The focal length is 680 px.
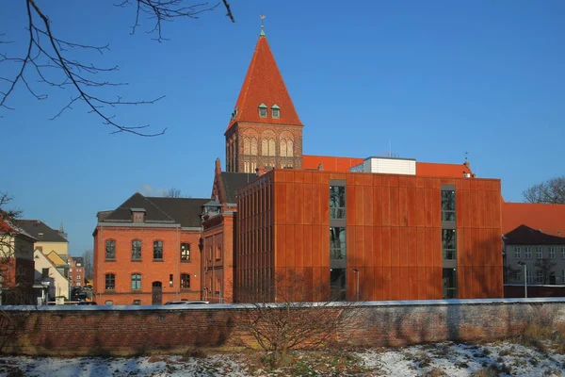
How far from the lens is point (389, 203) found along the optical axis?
39656 millimetres

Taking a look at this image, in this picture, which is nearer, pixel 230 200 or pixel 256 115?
pixel 230 200

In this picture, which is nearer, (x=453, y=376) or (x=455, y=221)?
(x=453, y=376)

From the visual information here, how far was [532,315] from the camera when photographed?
2762cm

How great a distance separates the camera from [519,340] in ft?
86.4

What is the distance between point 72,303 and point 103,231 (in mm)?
8132

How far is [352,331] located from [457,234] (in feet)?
58.2

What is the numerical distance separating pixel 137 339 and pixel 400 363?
354 inches

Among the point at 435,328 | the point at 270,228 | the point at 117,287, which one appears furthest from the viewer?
the point at 117,287

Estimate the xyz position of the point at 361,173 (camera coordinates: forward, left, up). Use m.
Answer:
(39.31, -4.53, 0.84)

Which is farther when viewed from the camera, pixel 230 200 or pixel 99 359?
pixel 230 200

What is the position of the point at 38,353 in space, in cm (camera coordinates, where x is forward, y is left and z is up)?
(2298, 823, -557)

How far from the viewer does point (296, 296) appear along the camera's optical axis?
26219mm

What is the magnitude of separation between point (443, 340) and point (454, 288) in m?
14.5

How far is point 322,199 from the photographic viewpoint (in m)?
38.8

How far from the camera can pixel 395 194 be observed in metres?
39.8

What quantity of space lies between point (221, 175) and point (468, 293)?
29730 millimetres

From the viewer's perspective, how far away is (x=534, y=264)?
67625mm

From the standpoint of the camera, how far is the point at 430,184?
4053 cm

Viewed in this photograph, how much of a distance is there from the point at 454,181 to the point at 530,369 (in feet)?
65.5

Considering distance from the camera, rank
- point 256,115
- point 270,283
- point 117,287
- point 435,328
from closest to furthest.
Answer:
point 435,328
point 270,283
point 117,287
point 256,115

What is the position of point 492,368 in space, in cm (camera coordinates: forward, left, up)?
(2206, -681, -583)

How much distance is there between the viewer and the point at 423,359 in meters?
22.9
